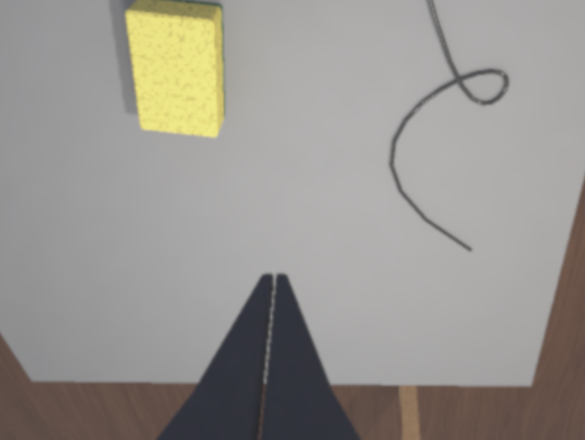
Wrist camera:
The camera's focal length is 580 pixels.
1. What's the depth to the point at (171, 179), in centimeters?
Roughly 61.2 cm.
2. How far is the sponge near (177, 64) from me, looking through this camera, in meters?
Roughly 0.486 m.
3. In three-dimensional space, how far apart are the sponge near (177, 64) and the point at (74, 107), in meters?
Roughly 0.142 m.
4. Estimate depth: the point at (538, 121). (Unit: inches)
Roughly 20.6 in.
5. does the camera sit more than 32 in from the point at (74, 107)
No.
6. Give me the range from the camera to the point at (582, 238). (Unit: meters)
Roughly 1.790 m.
